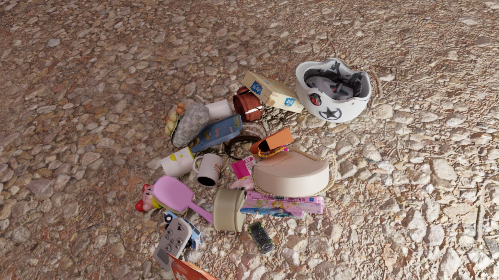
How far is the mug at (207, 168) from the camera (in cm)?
118.8
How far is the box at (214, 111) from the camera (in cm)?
137.6
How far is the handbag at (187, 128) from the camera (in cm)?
128.3
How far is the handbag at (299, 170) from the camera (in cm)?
107.4
